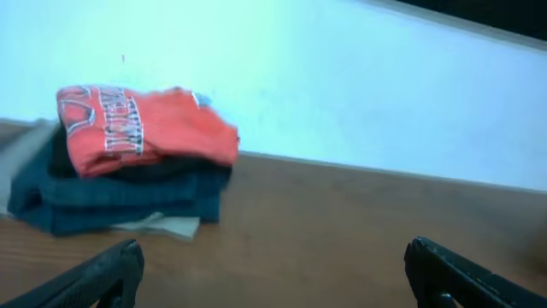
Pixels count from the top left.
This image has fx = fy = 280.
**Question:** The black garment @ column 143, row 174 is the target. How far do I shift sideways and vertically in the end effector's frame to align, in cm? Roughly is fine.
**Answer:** It's 17 centimetres left and 11 centimetres down in the gripper's frame.

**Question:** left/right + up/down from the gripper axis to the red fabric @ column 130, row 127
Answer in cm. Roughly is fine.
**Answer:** Aligning the claw with the red fabric @ column 130, row 127 in gripper coordinates takes 19 centimetres left and 5 centimetres down.

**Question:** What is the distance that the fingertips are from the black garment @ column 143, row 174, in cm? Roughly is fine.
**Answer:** That's about 32 centimetres.

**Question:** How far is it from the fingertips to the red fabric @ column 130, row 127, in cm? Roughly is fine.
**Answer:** I estimate 33 centimetres.

